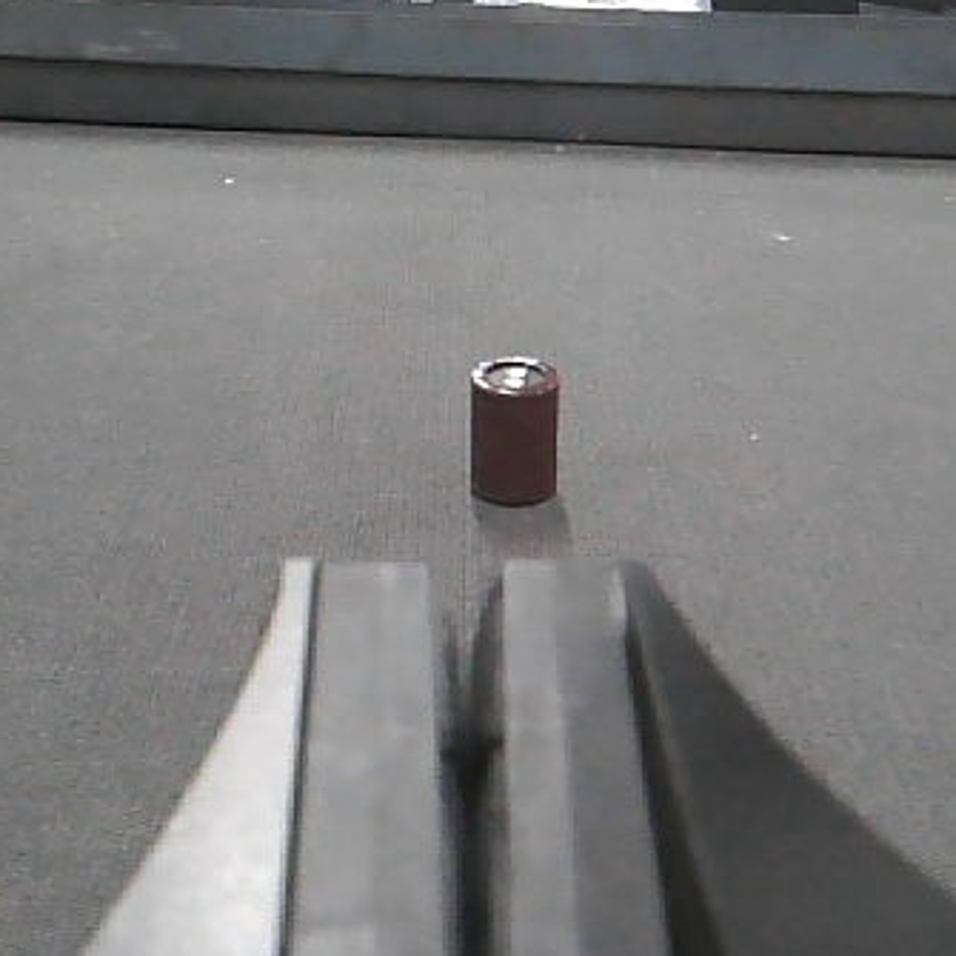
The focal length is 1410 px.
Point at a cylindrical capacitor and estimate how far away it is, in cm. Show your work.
Position in the image: (520, 435)
Endpoints: (515, 358), (515, 506)
Size in the image = 506 - 358 = 148 px
True size ≈ 5.0 cm
Distance from the camera = focal length * true size / size in the image = 1410 * 5.0 / 148 = 47.6 cm
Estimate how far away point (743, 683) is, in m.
0.400
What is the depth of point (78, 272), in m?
0.657
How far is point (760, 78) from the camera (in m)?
0.881
